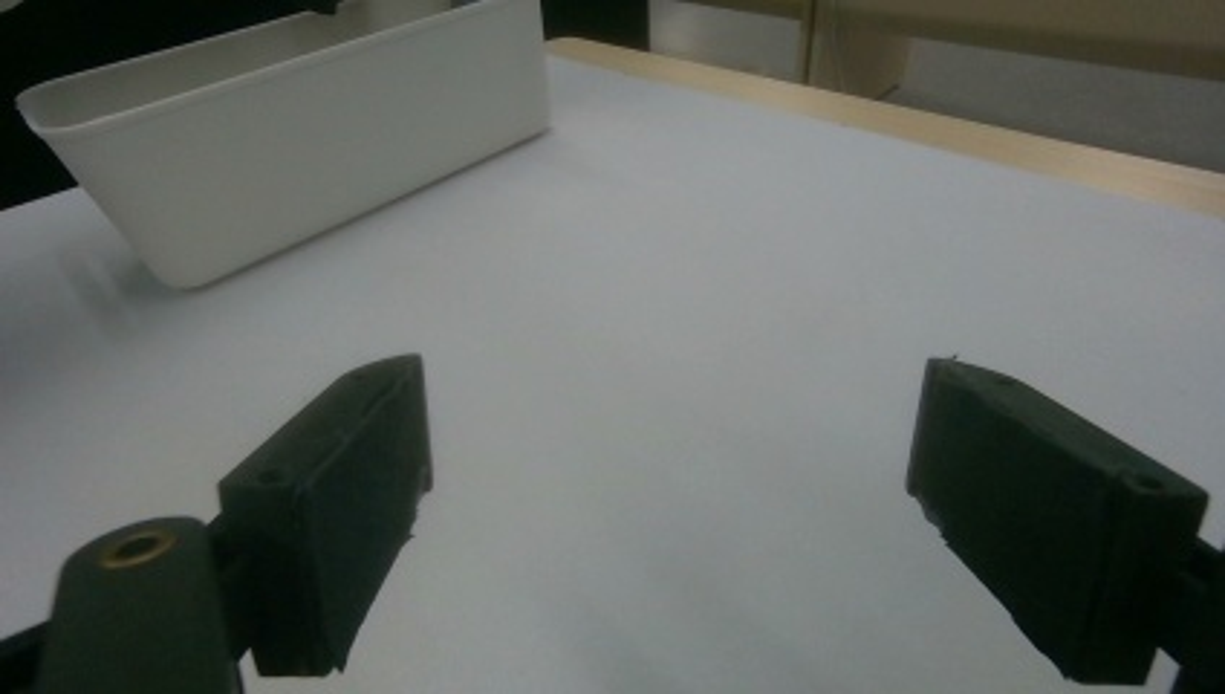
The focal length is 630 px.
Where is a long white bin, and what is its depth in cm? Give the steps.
Location: (235, 137)
Edge pixels: (87, 193), (542, 71)
Apparent size = √((542 - 87)² + (193 - 71)²) = 471 px
True size ≈ 25.7 cm
Distance = focal length · true size / apparent size = 630 · 25.7 / 471 = 34.4 cm
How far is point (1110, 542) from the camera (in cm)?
6.4
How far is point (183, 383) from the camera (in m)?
0.285
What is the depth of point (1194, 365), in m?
0.235
